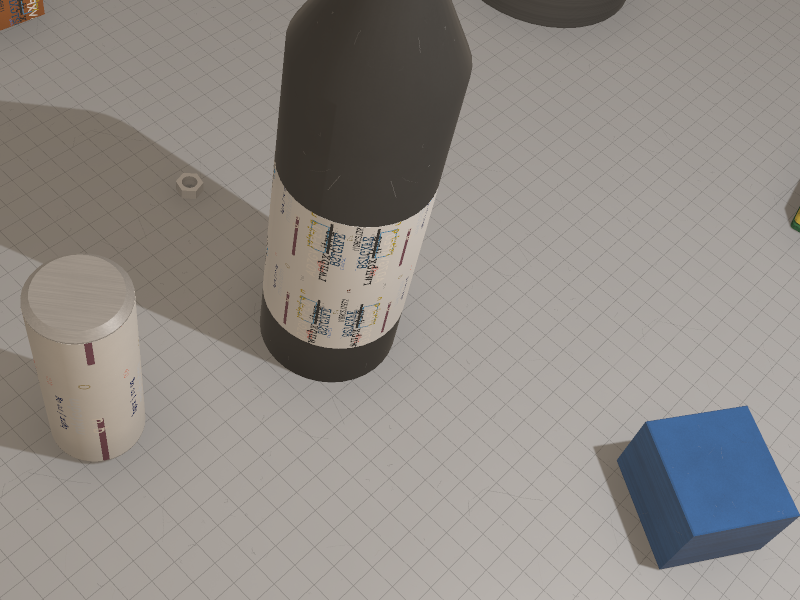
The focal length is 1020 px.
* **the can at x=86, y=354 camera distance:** 48.7cm.
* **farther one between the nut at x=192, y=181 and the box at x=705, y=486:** The nut.
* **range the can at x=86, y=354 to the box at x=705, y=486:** 34.4cm.
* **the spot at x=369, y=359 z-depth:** 63.1cm.
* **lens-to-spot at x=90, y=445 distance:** 56.2cm.
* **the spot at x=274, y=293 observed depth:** 59.4cm.
